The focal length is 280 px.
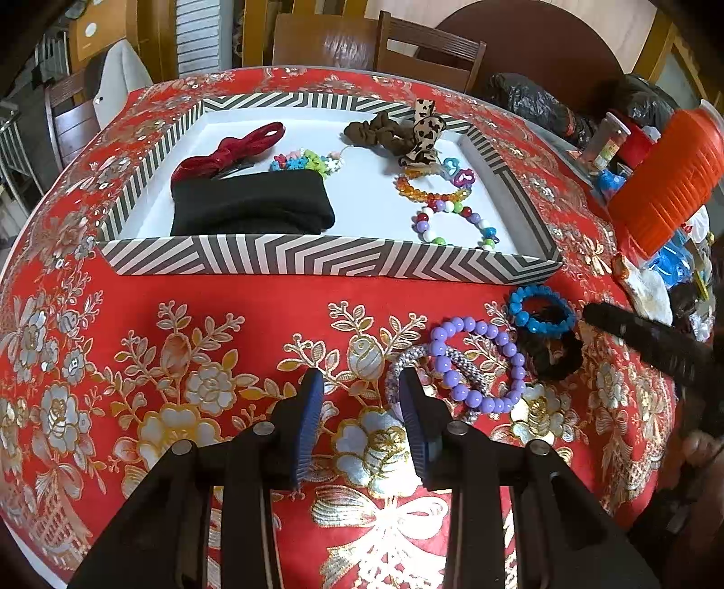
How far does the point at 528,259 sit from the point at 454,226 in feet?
0.23

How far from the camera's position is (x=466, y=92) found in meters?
0.74

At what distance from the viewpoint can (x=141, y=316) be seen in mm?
133

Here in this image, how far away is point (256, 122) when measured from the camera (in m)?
0.25

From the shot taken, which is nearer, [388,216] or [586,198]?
[388,216]

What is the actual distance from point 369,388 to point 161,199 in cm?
22.0

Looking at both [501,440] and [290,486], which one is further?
[501,440]

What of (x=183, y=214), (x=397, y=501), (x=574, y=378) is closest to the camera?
(x=397, y=501)

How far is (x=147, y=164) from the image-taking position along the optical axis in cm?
15.5

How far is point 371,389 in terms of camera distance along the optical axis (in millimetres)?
141

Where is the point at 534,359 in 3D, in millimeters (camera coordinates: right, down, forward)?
(114, 36, 157)

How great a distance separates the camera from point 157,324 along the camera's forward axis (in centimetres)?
13.3

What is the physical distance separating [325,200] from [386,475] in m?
0.17

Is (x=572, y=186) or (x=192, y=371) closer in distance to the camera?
(x=192, y=371)

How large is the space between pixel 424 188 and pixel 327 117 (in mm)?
149

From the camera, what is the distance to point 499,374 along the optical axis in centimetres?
15.9

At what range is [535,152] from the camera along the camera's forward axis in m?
0.39

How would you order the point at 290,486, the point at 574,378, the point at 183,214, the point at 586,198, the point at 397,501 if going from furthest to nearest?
the point at 586,198 → the point at 574,378 → the point at 183,214 → the point at 397,501 → the point at 290,486

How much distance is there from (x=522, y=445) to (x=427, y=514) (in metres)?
0.07

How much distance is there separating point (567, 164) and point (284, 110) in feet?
1.96

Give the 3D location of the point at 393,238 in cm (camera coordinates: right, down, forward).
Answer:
(2.2, -4.7, 19.4)

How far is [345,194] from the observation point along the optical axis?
208mm

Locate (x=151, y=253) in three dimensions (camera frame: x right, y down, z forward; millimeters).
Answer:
(-122, -29, 125)
